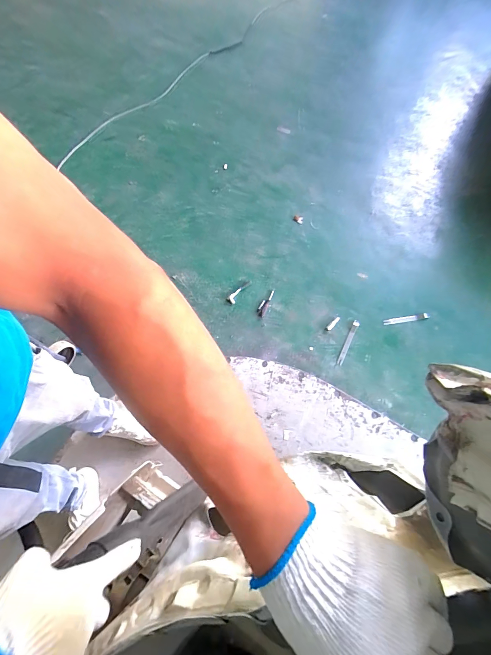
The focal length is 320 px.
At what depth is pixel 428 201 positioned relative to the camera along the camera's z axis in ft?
5.631

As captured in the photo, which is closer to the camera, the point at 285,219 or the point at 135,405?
the point at 135,405

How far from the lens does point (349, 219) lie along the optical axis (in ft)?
5.468

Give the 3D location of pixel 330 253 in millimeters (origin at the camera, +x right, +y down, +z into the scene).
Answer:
(422, -372, 1609)

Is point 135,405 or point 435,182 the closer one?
point 135,405

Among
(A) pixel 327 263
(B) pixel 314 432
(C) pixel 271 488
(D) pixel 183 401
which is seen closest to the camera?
(D) pixel 183 401

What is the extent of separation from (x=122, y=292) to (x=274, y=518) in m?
0.176

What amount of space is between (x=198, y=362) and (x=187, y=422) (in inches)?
1.48

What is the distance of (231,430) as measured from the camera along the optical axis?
0.682 feet

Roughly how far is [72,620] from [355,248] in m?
1.634

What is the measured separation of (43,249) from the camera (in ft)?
0.521

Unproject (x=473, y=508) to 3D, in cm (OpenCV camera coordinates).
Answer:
(16.4, 13.1, 23.3)

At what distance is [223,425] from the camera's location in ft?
0.673

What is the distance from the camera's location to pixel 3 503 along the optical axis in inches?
22.57

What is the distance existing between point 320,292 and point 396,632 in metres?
1.427

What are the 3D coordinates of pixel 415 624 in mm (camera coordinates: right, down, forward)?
(103, 180, 195)

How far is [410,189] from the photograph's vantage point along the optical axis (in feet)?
5.685

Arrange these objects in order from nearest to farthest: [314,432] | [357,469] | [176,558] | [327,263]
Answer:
[176,558]
[357,469]
[314,432]
[327,263]

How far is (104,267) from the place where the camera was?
0.175 m

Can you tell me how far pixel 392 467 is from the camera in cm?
57.3

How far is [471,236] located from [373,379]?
3.012 ft

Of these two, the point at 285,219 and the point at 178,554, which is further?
the point at 285,219

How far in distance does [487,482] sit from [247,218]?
5.266 feet
